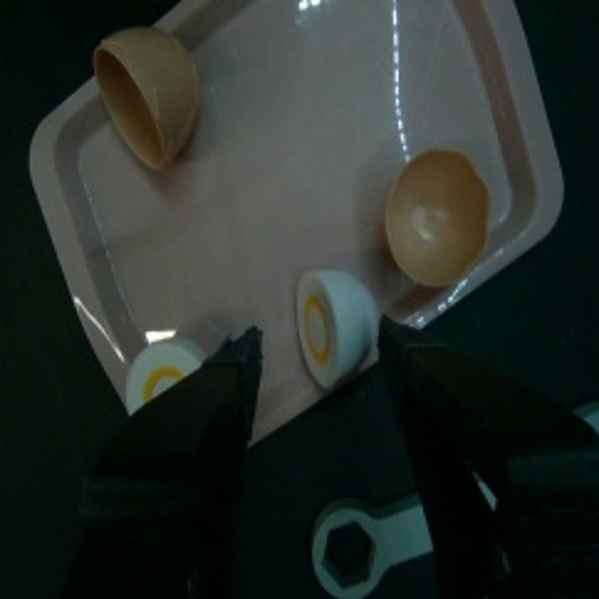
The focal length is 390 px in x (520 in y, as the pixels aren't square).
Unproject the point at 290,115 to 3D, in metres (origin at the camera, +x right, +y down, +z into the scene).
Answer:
(-0.004, -0.067, 0.189)

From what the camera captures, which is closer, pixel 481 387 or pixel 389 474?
pixel 481 387

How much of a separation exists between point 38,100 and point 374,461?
216 mm

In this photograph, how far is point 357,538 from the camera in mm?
197

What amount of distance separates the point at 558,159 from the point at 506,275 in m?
0.050

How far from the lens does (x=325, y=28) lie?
188mm

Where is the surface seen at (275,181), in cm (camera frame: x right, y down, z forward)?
(-1.1, -4.3, 19.0)

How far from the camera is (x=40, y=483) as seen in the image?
0.198 m

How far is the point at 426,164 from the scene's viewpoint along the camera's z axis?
0.161 metres

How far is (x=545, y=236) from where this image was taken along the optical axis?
190 mm

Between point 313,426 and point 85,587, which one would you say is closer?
point 85,587

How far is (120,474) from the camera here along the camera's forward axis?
72 mm

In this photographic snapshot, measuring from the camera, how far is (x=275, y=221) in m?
0.191

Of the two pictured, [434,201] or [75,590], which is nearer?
[75,590]

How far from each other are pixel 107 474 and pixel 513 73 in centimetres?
20.3

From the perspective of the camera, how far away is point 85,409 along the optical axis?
0.197 m

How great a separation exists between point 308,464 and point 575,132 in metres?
0.181
